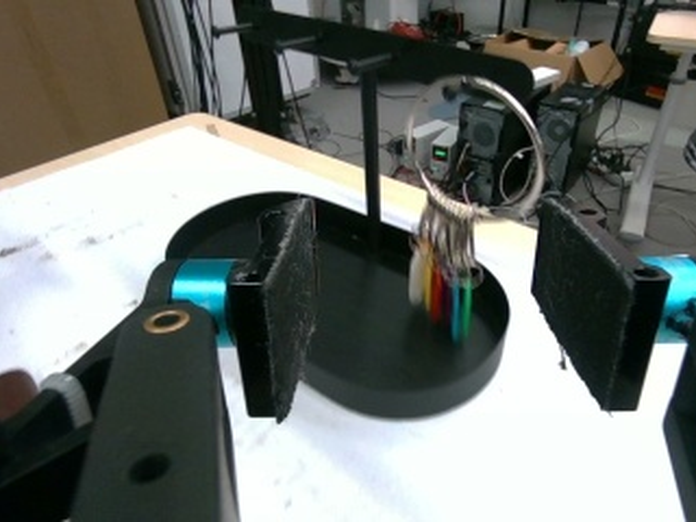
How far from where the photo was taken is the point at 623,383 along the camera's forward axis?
0.251ft

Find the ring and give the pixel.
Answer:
(483, 142)

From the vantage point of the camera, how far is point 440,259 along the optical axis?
0.31 m

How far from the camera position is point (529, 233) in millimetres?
448

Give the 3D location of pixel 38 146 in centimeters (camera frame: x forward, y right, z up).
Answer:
(173.9, -107.5, 39.9)

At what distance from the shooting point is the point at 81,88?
1735mm

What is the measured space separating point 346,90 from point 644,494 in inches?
108.04

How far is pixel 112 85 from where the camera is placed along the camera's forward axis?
178.9 cm

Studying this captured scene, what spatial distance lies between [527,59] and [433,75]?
92.02 inches

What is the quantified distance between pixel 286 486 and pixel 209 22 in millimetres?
1315

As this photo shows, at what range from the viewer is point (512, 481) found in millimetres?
255

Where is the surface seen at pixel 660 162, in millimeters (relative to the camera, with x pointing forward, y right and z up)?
(1881, 1321, 419)

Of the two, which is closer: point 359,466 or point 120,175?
point 359,466

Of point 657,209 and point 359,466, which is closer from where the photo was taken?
point 359,466

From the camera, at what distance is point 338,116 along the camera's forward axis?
245.6 cm

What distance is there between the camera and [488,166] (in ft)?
5.23

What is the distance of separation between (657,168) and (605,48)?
2.689ft
